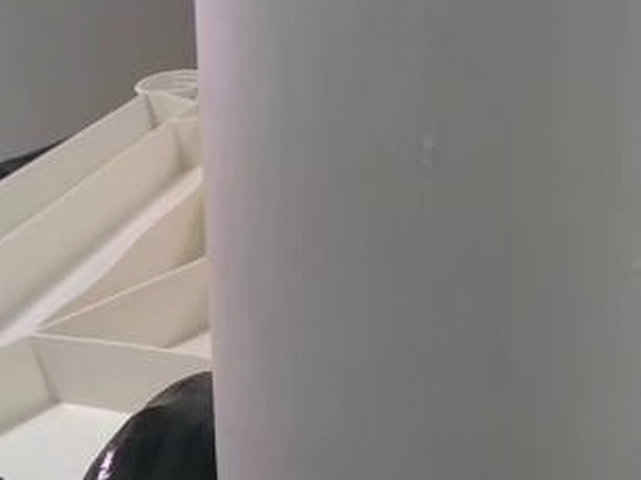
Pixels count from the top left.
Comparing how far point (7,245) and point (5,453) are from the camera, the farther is point (7,245).
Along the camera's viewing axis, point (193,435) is 6.9 centimetres out.
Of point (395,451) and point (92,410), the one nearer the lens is point (395,451).
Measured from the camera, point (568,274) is 5.3 centimetres away.
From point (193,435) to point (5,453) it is 27.4 centimetres.
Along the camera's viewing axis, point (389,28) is 5.2 centimetres out.
